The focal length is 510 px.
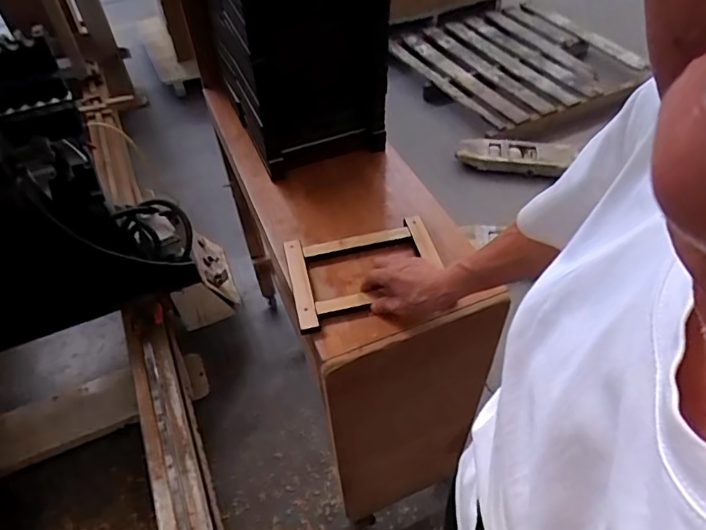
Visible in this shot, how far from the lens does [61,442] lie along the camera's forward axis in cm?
159.8

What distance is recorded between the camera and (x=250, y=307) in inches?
73.85

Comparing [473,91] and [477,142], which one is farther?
[473,91]

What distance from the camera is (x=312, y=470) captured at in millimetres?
1534

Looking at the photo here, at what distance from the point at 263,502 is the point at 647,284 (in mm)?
1485

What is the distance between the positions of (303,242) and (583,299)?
63.2 cm

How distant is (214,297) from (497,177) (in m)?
1.354

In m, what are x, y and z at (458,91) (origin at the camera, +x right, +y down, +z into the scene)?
(0.548, -0.902, 2.644)

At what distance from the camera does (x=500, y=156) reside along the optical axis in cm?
234.7

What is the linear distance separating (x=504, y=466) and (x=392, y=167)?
0.739 meters

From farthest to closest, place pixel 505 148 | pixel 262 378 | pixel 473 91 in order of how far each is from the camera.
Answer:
pixel 473 91 > pixel 505 148 > pixel 262 378

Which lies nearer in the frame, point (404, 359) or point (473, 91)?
point (404, 359)

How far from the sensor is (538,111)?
2553 millimetres

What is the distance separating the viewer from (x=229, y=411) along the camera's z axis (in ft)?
5.479

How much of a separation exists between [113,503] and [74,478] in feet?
0.539

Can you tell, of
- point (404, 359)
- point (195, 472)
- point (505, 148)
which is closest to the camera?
point (404, 359)

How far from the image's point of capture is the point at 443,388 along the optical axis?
3.064ft

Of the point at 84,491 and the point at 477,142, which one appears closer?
the point at 84,491

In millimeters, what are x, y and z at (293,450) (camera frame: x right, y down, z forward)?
(-186, 574, 1579)

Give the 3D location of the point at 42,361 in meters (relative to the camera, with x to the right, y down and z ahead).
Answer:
(-1.070, 0.331, 1.756)

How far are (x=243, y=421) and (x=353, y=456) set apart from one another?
2.521 ft

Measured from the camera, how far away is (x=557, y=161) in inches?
94.07

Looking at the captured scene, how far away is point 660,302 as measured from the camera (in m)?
0.209
